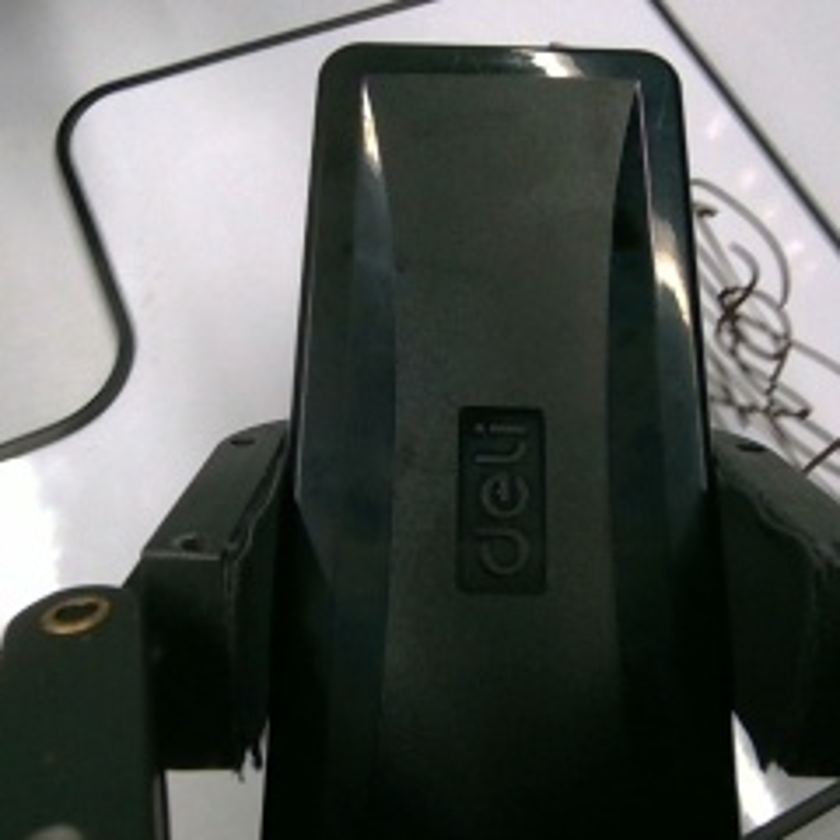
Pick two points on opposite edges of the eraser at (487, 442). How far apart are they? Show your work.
True size ≈ 4.2 cm
Endpoints: (295, 442), (705, 442)
Size in the image = 705 − 295 = 410 px
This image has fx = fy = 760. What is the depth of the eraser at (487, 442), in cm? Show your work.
Depth = focal length × true size / size in the image = 760 × 4.2 / 410 = 7.8 cm
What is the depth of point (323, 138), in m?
0.08
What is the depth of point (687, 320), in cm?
7.9
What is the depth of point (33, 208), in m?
0.18
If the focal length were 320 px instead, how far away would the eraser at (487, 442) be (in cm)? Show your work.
Depth = focal length × true size / size in the image = 320 × 4.2 / 410 = 3.3 cm
